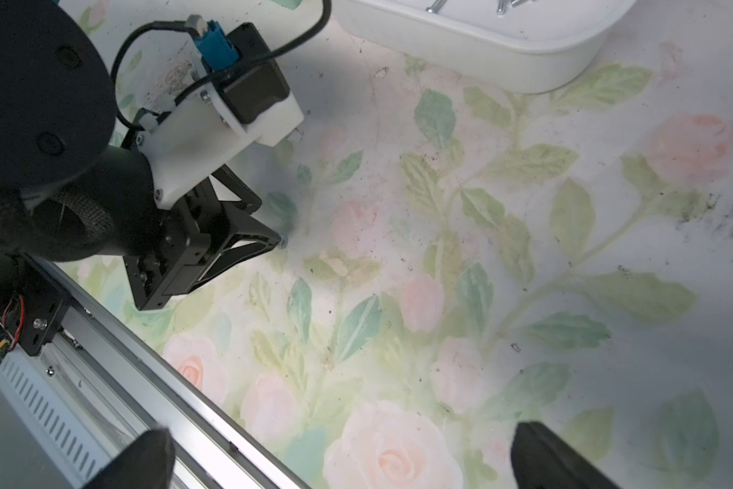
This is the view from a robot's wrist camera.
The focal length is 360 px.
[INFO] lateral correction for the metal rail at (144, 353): Left.
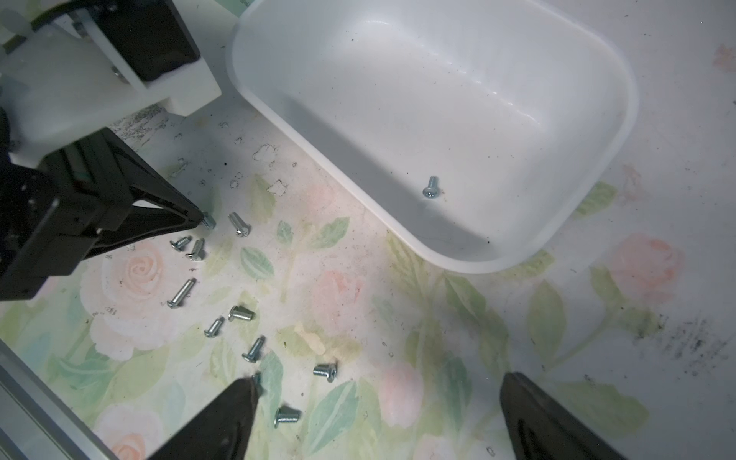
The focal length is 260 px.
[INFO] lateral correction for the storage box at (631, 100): Right.
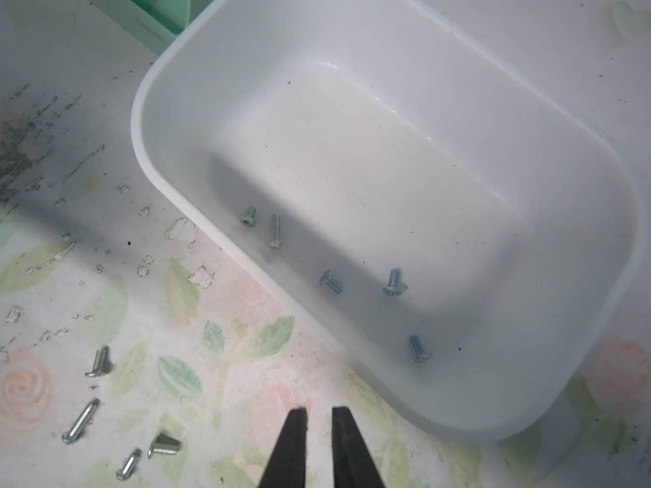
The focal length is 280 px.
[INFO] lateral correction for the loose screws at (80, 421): Left.
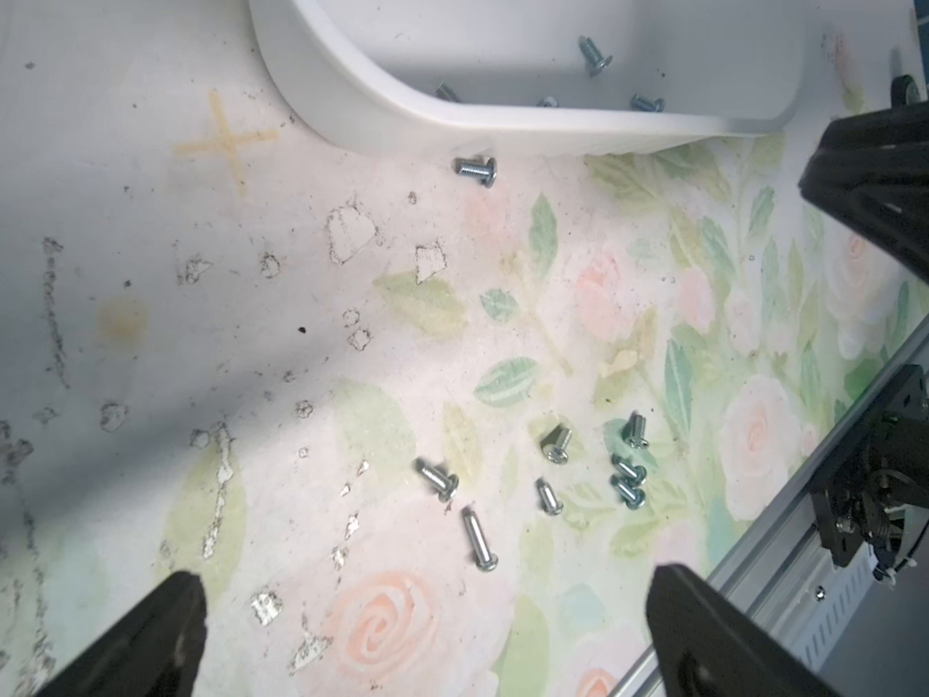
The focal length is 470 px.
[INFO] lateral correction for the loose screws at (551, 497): Right.
